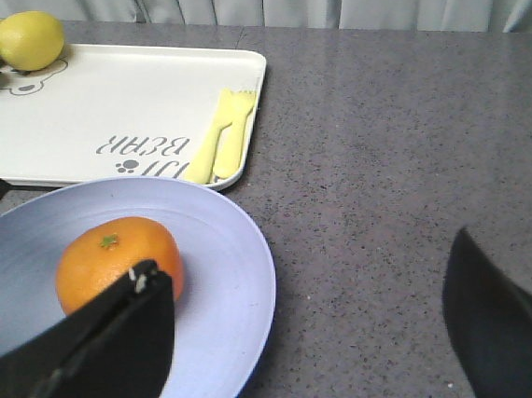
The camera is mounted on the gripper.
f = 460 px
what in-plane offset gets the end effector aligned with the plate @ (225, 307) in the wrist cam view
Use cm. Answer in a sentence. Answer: Slide 5 cm left and 13 cm down.
